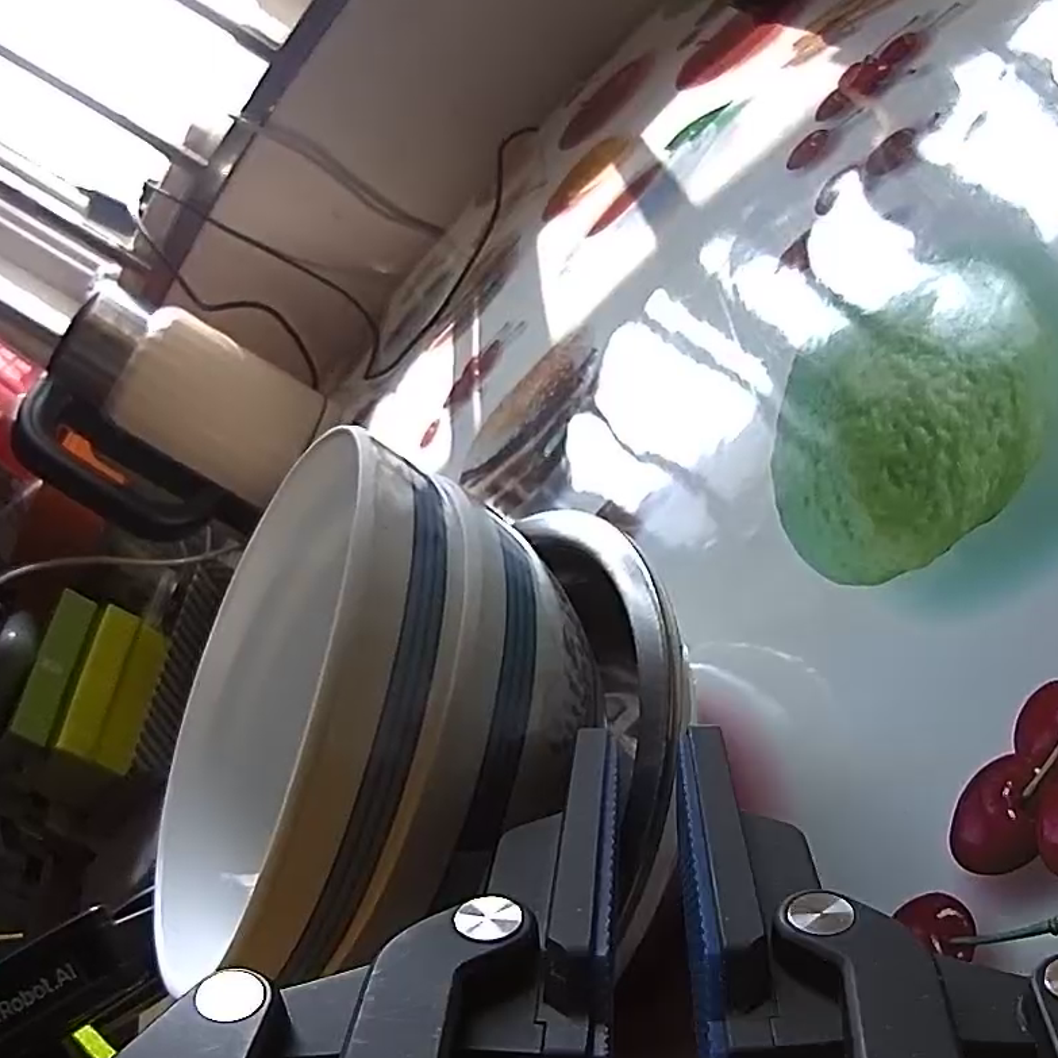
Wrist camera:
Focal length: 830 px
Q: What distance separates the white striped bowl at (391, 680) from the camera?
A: about 103 mm
